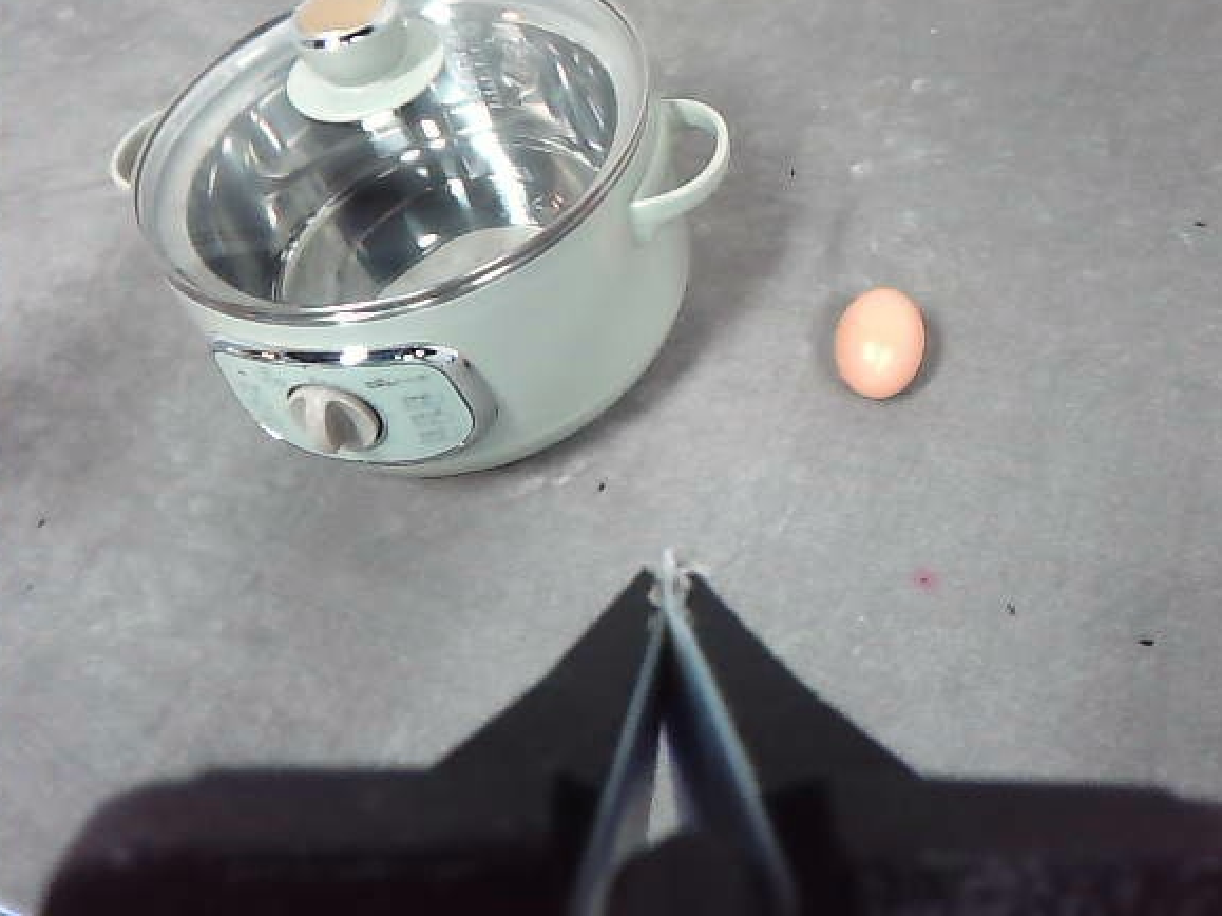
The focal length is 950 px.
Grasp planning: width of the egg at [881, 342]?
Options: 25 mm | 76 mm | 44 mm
44 mm
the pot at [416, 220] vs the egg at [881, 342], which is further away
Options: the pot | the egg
the pot
